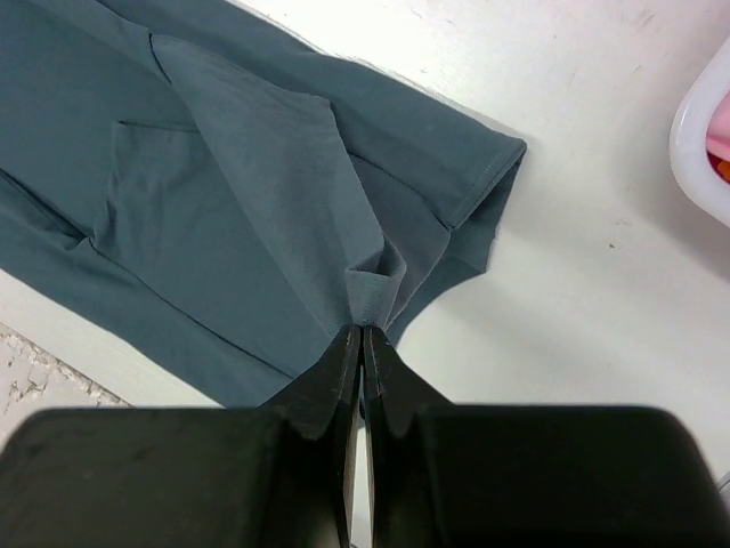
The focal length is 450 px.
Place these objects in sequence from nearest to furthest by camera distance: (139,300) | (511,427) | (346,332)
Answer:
(511,427) < (346,332) < (139,300)

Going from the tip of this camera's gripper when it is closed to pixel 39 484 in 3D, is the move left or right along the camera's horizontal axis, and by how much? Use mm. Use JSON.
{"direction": "left", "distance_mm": 22}

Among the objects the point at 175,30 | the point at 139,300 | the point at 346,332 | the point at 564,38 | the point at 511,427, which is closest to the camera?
the point at 511,427

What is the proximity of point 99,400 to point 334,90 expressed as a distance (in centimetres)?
34.6

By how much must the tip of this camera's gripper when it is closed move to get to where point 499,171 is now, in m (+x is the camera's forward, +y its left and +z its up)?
(0.145, -0.090, 0.086)

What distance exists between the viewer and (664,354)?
31.7 centimetres

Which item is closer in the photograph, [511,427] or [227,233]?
[511,427]

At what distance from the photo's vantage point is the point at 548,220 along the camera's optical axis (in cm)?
31.0

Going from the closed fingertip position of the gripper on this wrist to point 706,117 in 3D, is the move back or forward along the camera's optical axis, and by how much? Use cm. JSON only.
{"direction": "forward", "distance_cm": 4.7}

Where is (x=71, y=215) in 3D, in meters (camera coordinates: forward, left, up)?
(0.370, 0.241, 0.047)

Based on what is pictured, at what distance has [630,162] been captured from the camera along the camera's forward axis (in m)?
0.293

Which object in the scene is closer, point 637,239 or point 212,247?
point 637,239

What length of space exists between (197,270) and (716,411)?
40.2 centimetres

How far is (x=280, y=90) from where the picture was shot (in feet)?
0.986

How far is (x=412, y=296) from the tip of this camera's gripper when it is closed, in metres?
0.191

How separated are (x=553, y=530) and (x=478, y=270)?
1.002ft

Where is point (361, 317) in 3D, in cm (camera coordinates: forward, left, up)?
(14.9, 0.0, -1.5)

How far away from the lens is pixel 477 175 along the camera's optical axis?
0.295 m

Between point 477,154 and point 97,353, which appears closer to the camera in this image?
point 477,154

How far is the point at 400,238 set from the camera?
0.307 meters

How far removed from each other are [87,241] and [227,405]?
6.94 inches

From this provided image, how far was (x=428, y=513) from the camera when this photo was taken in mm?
30

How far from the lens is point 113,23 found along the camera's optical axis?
1.046 ft

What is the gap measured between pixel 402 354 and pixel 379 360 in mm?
248

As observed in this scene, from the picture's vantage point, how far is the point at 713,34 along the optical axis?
10.61 inches

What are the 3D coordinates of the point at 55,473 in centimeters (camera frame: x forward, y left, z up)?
(3.1, 2.1, -1.4)

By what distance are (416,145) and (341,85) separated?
0.065 metres
